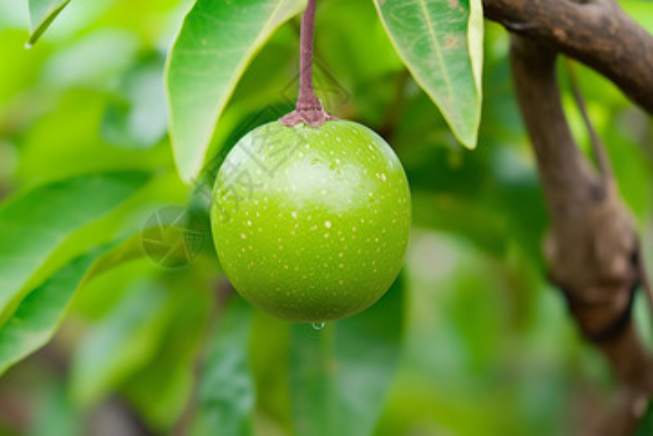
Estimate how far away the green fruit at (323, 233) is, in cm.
73.4
